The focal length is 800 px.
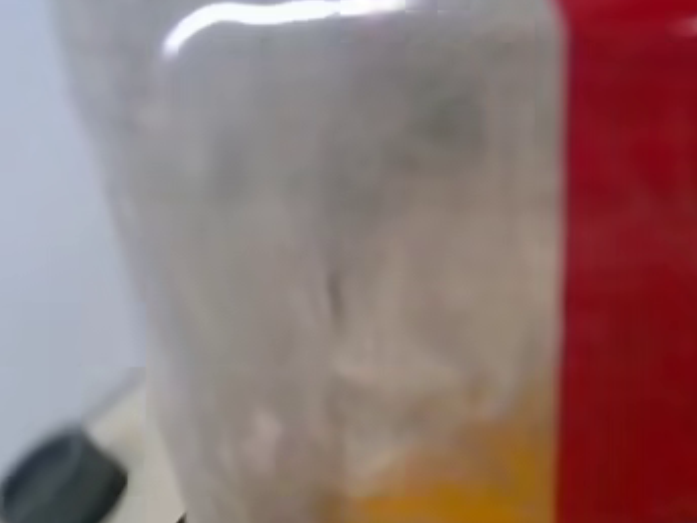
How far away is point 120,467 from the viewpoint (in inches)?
16.43

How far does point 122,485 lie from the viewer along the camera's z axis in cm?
41.3

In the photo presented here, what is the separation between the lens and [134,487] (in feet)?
1.36

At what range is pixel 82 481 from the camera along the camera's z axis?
0.40 meters
